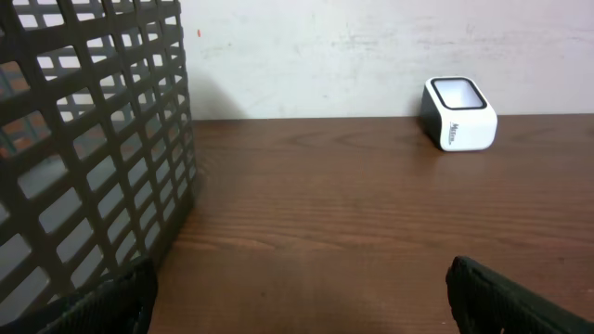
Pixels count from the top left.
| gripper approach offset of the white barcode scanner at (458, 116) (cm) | 37 |
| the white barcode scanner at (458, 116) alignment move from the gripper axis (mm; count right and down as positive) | (241, 59) |
